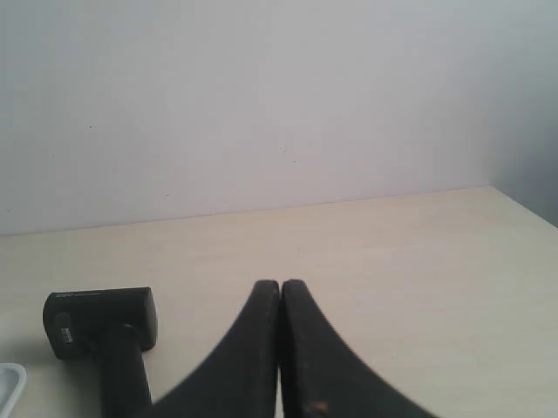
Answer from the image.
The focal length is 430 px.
Query: How far is the scanner at [107, 334] from my fingertips?
A: 16.1 centimetres
B: 27.9 centimetres
Result: B
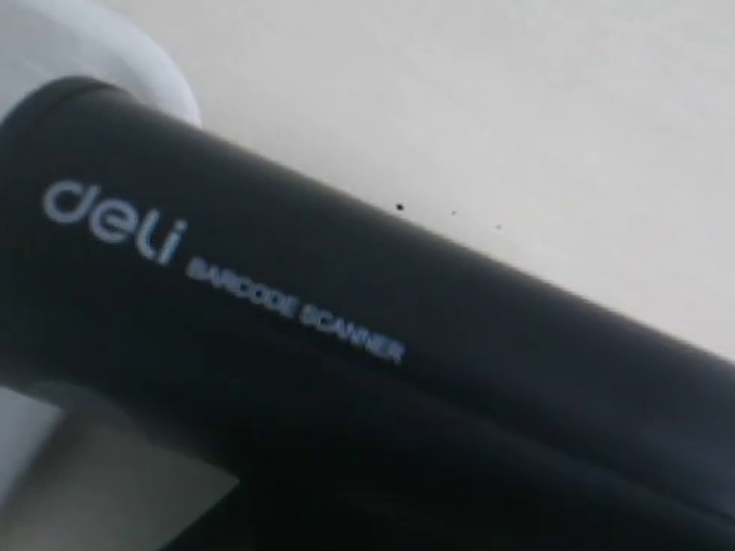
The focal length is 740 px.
Query: How far is the tray at [122, 42] from my fingertips?
A: 53.8 centimetres
B: 11.3 centimetres
C: 117.8 centimetres
D: 24.6 centimetres
Result: B
